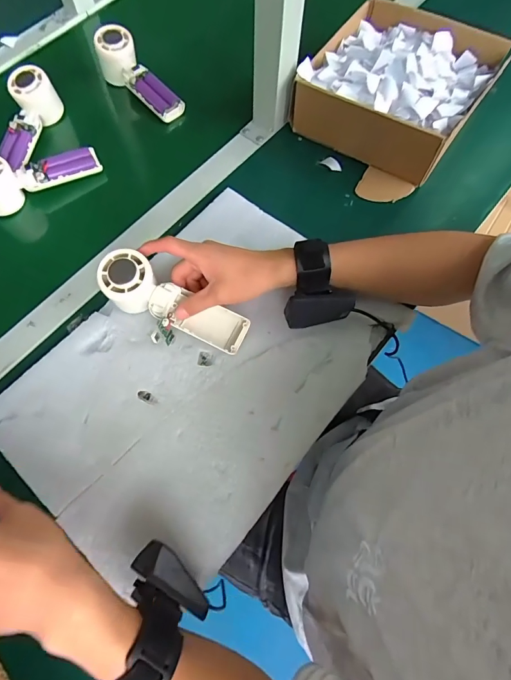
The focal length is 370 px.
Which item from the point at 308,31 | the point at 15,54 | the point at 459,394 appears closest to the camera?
the point at 459,394

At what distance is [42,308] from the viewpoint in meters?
0.428

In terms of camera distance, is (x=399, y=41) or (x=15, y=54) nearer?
(x=399, y=41)

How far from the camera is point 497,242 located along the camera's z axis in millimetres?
380

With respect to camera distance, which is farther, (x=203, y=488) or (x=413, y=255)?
(x=413, y=255)

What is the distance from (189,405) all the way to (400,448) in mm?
202

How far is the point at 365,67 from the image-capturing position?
0.497 metres

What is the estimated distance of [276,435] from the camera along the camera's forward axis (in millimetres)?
371

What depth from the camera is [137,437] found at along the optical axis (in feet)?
1.217

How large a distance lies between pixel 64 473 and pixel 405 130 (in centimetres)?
53.4

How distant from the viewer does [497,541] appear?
0.190 m

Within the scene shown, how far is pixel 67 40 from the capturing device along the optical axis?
25.27 inches

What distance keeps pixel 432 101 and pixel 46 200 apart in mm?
524

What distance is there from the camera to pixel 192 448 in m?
0.368

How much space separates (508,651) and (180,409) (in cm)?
29.5

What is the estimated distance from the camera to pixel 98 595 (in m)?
0.244

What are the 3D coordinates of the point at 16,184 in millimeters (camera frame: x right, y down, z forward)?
(-316, -204, 472)

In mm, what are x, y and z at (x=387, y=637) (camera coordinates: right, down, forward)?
(71, 164, 208)

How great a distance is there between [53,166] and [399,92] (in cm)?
45.5

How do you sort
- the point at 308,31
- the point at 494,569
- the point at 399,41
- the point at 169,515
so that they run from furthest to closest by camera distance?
the point at 308,31
the point at 399,41
the point at 169,515
the point at 494,569

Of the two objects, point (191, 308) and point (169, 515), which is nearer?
point (169, 515)

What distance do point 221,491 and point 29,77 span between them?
60.1 centimetres

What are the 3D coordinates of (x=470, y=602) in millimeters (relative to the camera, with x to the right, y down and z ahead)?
(100, 124, 181)
